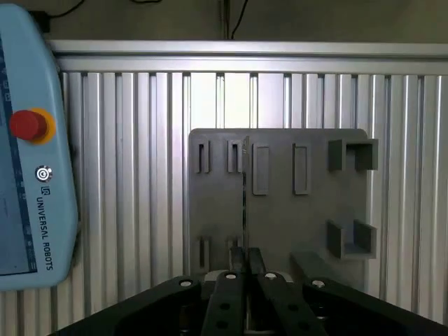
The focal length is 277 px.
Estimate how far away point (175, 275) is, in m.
0.326
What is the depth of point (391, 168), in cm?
32.9
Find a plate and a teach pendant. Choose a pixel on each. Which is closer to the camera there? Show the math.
Plate: at (294, 209), depth ≈ 31.9 cm
Teach pendant: at (36, 209), depth ≈ 28.7 cm
Depths: 28.7 < 31.9
Closer: teach pendant
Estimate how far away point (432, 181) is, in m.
0.331
